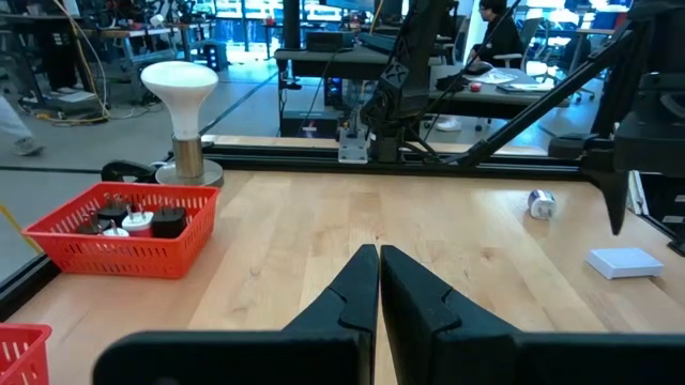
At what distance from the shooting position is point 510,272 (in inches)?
14.96

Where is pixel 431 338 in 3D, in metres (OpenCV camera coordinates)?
(0.015, 0.025, 0.061)

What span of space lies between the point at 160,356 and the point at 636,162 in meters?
0.346

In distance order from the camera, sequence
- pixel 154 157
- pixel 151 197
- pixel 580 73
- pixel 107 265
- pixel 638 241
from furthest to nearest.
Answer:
pixel 154 157 → pixel 580 73 → pixel 638 241 → pixel 151 197 → pixel 107 265

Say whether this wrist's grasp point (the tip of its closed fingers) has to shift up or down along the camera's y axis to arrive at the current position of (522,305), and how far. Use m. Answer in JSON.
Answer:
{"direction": "down", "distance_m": 0.087}

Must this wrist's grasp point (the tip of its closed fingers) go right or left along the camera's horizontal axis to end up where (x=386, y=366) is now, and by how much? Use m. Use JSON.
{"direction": "right", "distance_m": 0.023}

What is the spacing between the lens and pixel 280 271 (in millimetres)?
369

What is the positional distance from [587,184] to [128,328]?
0.686m

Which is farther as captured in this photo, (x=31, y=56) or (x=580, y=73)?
(x=31, y=56)

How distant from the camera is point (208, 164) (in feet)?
1.831

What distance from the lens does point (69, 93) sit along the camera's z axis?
3.487 meters

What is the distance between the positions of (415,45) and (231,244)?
37.2 centimetres

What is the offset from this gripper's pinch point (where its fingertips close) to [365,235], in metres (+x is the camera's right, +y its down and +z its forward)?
(0.015, 0.030, 0.325)

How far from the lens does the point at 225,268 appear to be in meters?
0.369

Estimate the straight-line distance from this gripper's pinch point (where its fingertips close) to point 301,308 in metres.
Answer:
0.236

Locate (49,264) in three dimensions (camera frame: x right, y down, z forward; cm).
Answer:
(-29.6, 6.9, 34.4)

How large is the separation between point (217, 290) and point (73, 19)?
163.75 inches

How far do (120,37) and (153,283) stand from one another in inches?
162.13

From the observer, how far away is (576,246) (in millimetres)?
429

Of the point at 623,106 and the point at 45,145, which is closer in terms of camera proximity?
the point at 623,106

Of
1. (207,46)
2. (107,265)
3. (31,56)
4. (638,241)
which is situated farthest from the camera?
(207,46)

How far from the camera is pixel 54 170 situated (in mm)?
2327

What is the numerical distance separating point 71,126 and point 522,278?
4130 mm

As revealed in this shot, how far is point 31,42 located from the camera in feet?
10.596

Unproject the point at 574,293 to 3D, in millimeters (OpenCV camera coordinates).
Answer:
(236, 100, 354)

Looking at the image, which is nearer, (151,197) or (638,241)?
(151,197)

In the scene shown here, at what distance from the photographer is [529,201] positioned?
1.638ft
